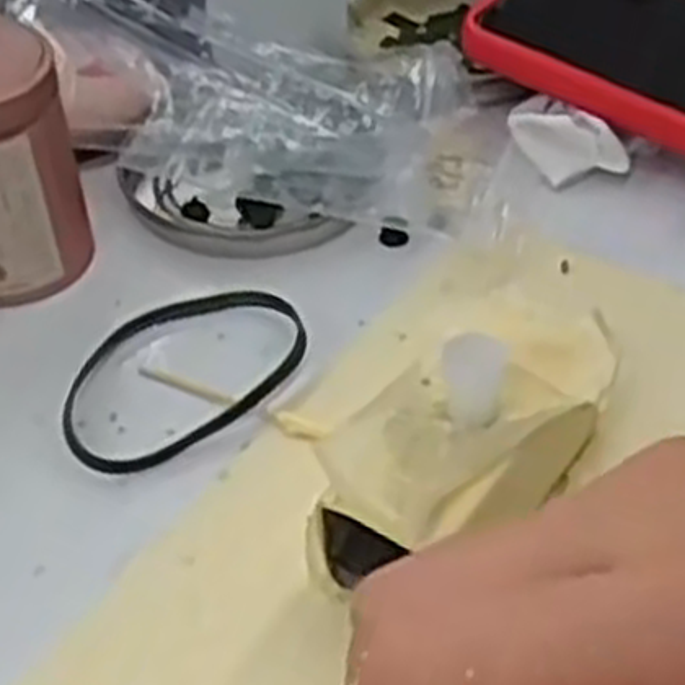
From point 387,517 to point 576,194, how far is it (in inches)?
6.60

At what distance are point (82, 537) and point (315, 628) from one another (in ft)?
0.199

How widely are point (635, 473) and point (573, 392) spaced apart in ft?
0.284

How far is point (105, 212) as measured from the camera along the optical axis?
387mm

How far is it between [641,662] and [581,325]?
155 mm

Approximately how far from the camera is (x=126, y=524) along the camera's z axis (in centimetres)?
30.6

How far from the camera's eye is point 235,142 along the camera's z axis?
383 mm

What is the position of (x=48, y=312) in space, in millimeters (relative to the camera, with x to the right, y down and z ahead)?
(-81, -8, 365)

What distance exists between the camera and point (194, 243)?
381 mm

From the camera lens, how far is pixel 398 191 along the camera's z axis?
1.243 feet

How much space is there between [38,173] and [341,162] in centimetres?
8.6

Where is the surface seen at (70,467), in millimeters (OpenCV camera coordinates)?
(-65, 30, 319)

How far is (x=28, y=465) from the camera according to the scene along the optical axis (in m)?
0.321

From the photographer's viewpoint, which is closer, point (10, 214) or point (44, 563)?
point (44, 563)

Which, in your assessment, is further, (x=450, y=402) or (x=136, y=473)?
(x=136, y=473)

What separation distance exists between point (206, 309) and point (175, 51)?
8.3 centimetres

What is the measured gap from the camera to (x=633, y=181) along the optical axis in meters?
0.395

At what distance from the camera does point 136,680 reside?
0.275 meters

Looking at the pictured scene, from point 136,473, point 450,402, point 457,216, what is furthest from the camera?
point 457,216

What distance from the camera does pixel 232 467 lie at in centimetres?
31.8

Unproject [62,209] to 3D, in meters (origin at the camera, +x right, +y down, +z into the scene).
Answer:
(-0.075, -0.036, 0.360)

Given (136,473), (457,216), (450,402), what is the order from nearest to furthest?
(450,402), (136,473), (457,216)
